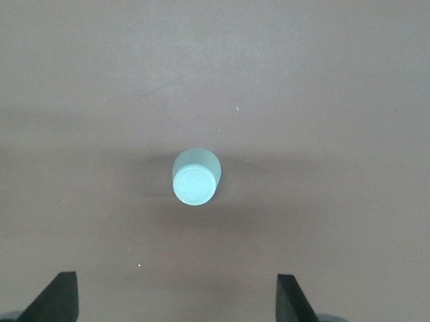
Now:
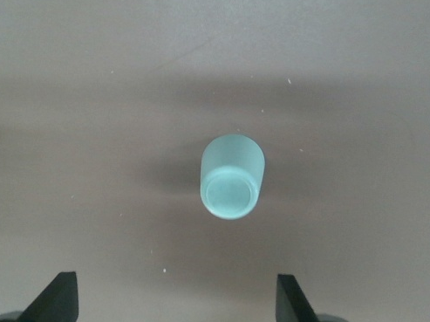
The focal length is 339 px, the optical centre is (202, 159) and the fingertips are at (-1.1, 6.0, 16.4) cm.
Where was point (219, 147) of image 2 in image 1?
[187, 155]
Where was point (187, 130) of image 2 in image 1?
[163, 144]
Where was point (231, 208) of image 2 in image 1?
[195, 196]
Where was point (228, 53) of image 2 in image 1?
[194, 88]
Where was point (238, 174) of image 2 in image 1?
[201, 170]
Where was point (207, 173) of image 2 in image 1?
[177, 170]
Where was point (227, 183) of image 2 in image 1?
[193, 177]
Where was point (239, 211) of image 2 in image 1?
[201, 199]
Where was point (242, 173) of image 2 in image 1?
[205, 169]
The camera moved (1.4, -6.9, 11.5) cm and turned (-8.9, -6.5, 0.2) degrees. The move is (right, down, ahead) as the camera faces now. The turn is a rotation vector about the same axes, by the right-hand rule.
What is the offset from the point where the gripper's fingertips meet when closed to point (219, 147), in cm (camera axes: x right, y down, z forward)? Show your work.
Same point in image 1: (187, 155)
Lens distortion: small
Without the rotation = (187, 155) rotated by (8.9, 6.5, -0.2) degrees = (226, 102)
Shift in y = 102 − 147 = -45 px
Pixels from centre = 102 − 159 = -57 px
Depth = (focal length × move down − pixels from centre × move ahead) ÷ shift = (339 × (-6.9) − (-57) × 11.5) ÷ (-45) = (-2339.1 − (-655.5)) ÷ (-45) = -1683.6 ÷ (-45) = 37.4 cm
Right of the camera = (x − centre x) × depth ÷ focal length = (219 − 202) × 37.4 ÷ 339 = 1.9 cm
Down from the camera = (y − centre y) × depth ÷ focal length = (147 − 159) × 37.4 ÷ 339 = -1.3 cm
From the fingertips = (right, down, depth) − fingertips = (1.9, -1.3, 37.4) − (-1.1, 6.0, 16.4) = (3.0, -7.3, 21.0) cm
Between the fingers? no
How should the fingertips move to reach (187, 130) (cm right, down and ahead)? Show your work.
Same point in image 1: (163, 144)
Lens distortion: small
Without the rotation = (163, 144) rotated by (8.9, 6.5, -0.2) degrees = (201, 91)
Shift in y = 91 − 130 = -39 px
Pixels from centre = 91 − 159 = -68 px
Depth = (focal length × move down − pixels from centre × move ahead) ÷ shift = (339 × (-6.9) − (-68) × 11.5) ÷ (-39) = (-2339.1 − (-782)) ÷ (-39) = -1557.1 ÷ (-39) = 39.9 cm
Right of the camera = (x − centre x) × depth ÷ focal length = (187 − 202) × 39.9 ÷ 339 = -1.8 cm
Down from the camera = (y − centre y) × depth ÷ focal length = (130 − 159) × 39.9 ÷ 339 = -3.4 cm
From the fingertips = (right, down, depth) − fingertips = (-1.8, -3.4, 39.9) − (-1.1, 6.0, 16.4) = (-0.7, -9.4, 23.5) cm
Between the fingers? no
